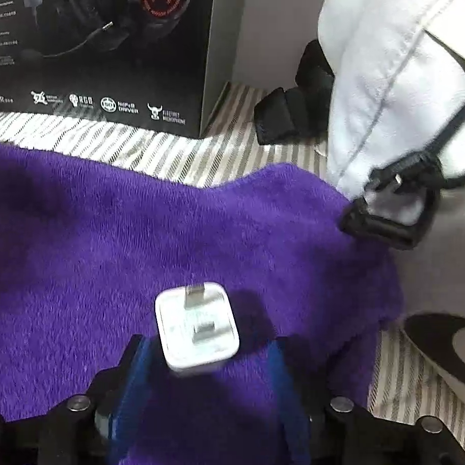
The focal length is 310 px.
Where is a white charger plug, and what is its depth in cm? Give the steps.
Location: (196, 330)
Edge pixels: (159, 336), (235, 322)
Span in the image = √((235 − 159)² + (336 − 322)²) = 77 px
Actual span ≈ 2.6 cm
Distance = focal length × actual span ÷ span in the image = 310 × 2.6 ÷ 77 = 10.5 cm
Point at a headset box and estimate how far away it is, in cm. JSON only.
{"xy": [82, 20], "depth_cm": 12.6}
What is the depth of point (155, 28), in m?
0.129
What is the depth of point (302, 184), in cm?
12.7
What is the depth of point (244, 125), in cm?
21.0
